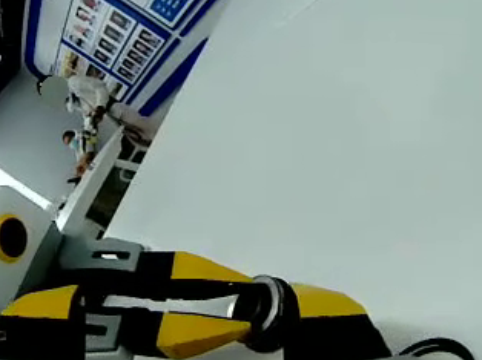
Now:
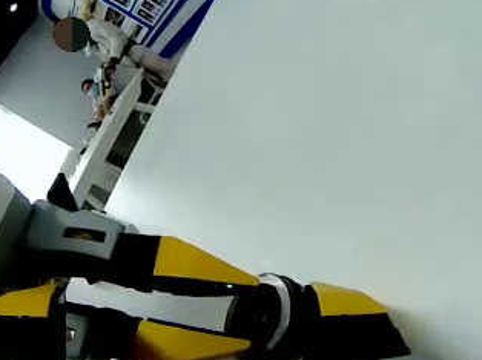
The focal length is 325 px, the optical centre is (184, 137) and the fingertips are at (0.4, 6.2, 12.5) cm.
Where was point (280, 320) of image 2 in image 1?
[270, 309]
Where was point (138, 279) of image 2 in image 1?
[156, 288]
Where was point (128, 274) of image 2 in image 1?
[148, 282]
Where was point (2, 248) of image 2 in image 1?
[39, 266]
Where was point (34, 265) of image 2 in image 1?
[66, 282]
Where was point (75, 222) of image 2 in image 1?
[102, 246]
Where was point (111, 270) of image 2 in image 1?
[135, 279]
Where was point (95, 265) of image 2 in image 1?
[121, 276]
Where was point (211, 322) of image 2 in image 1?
[219, 312]
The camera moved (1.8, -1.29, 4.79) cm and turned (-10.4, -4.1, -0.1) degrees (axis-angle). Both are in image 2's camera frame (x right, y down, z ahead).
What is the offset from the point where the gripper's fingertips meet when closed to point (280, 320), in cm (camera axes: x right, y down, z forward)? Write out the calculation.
In image 1: (270, 309)
Lens distortion: large, but it has little effect on this depth
Corrected for the turn = (270, 309) rotated by (10.4, 4.1, 0.1) degrees = (288, 242)
Shift in y = 242 - 320 = -78 px
Pixels from centre = 242 - 137 = 105 px
Depth = (focal length * move down - pixels from centre * move ahead) / shift = (325 * (-1.29) - 105 * 4.79) / (-78) = (-419.25 - 502.95) / (-78) = -922.2 / (-78) = 11.8 cm
Right of the camera ≈ 4.1 cm
Down from the camera ≈ 7.8 cm
Offset = (right, down, depth) - fingertips = (4.1, 7.8, 11.8) - (0.4, 6.2, 12.5) = (3.7, 1.6, -0.7) cm
Is that point where the fingertips would close? maybe
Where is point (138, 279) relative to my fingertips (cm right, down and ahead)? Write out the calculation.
In image 1: (156, 288)
Lens distortion: large, but it has little effect on this depth
Corrected for the turn = (156, 288) rotated by (10.4, 4.1, 0.1) degrees = (180, 221)
Shift in y = 221 - 279 = -58 px
Pixels from centre = 221 - 137 = 84 px
Depth = (focal length * move down - pixels from centre * move ahead) / shift = (325 * (-1.29) - 84 * 4.79) / (-58) = (-419.25 - 402.36) / (-58) = -821.61 / (-58) = 14.2 cm
Right of the camera ≈ -2.1 cm
Down from the camera ≈ 6.8 cm
Offset = (right, down, depth) - fingertips = (-2.1, 6.8, 14.2) - (0.4, 6.2, 12.5) = (-2.5, 0.6, 1.7) cm
Is that point where the fingertips would close? no
